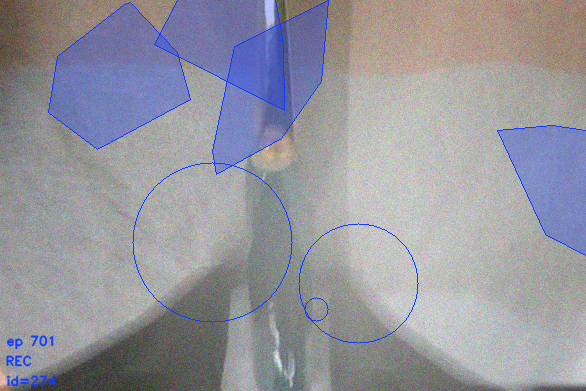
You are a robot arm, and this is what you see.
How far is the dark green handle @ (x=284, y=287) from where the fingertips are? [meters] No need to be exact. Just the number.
0.02

